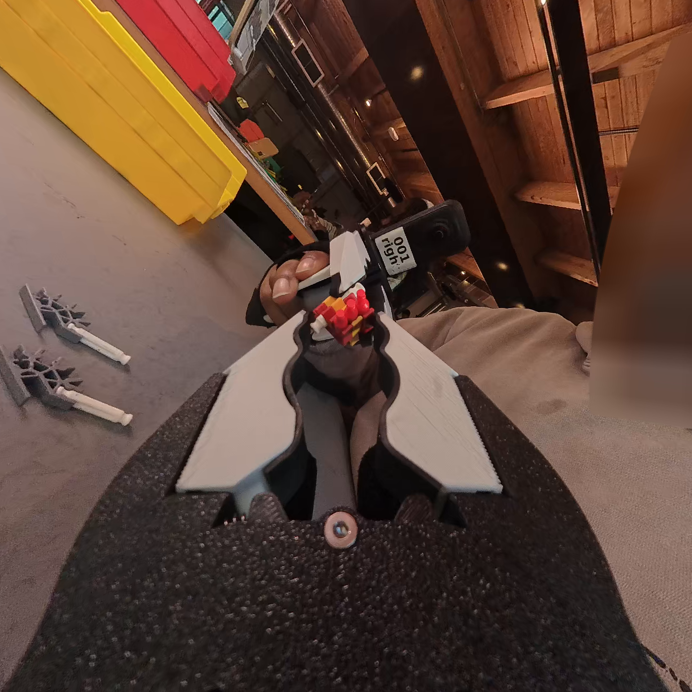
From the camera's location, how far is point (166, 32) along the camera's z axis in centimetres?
50.3

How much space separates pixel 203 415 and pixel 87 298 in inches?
6.88

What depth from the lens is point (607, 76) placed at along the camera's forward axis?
2.27 metres

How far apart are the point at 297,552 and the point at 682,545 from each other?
0.854ft

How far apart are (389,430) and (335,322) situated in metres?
0.08

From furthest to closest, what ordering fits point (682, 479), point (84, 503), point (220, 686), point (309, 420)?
point (309, 420)
point (682, 479)
point (84, 503)
point (220, 686)

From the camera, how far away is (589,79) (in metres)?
2.30

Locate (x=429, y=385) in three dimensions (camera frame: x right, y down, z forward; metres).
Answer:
(0.026, 0.012, 0.092)

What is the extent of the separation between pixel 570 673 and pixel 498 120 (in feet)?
15.88

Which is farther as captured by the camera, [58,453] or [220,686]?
[58,453]

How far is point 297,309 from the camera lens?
0.25m

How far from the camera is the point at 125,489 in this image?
0.201ft

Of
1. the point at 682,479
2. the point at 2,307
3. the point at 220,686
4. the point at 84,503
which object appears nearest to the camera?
the point at 220,686

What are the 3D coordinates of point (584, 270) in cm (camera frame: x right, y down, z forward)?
(318.2, -100.3, 387.5)

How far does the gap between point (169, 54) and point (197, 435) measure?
0.76m

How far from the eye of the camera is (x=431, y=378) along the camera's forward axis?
0.09 metres

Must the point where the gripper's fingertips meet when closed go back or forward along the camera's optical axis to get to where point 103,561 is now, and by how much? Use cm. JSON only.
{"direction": "back", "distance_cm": 10.2}

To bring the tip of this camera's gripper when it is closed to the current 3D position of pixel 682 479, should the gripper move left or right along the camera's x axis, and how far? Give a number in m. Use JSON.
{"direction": "right", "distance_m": 0.228}

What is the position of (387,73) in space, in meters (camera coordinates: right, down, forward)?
(0.522, -3.387, 3.607)

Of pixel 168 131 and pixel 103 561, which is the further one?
pixel 168 131

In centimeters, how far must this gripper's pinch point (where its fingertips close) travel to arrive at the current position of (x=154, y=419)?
12.7

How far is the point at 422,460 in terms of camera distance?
6.9cm

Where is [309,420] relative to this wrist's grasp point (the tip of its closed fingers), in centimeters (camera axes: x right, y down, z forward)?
(-4.1, 9.7, 17.1)

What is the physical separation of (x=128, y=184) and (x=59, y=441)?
346mm

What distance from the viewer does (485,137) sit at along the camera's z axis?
3.58m

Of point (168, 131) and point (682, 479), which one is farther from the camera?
point (168, 131)

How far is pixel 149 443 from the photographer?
72mm
